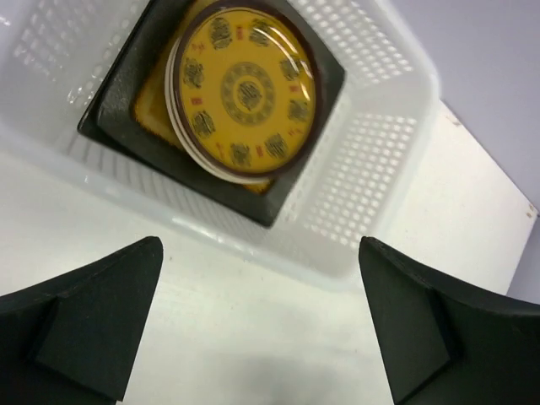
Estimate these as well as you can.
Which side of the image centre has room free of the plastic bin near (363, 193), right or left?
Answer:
Left.
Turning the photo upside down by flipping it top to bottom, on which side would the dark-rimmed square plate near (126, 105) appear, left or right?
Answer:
Left.
